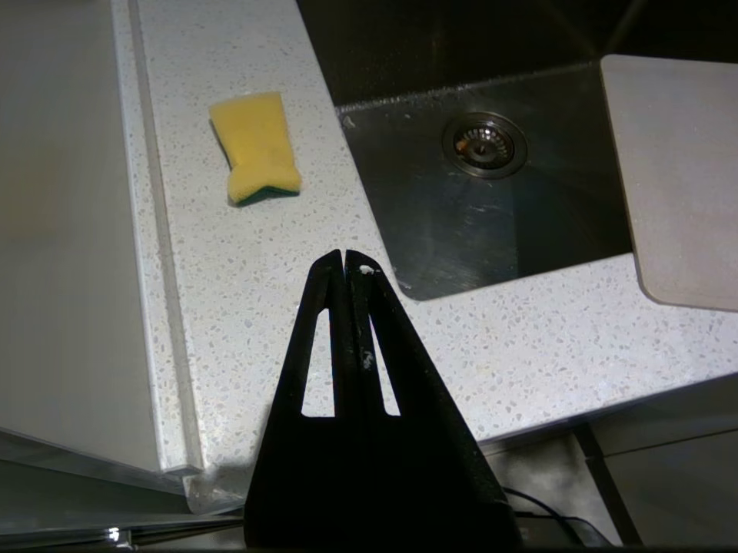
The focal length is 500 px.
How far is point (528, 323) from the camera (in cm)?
34.2
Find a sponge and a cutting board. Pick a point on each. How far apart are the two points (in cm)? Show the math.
Sponge: at (256, 145), depth ≈ 38.7 cm
Cutting board: at (704, 177), depth ≈ 39.9 cm
Gap across the image ≈ 36.2 cm
Depth gap = 39.9 - 38.7 = 1.2 cm
Total distance = sqrt(gap across the image^2 + depth gap^2) = sqrt(36.2^2 + 1.2^2) = 36.2 cm
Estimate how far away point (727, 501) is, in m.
0.73
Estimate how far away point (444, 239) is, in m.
0.62
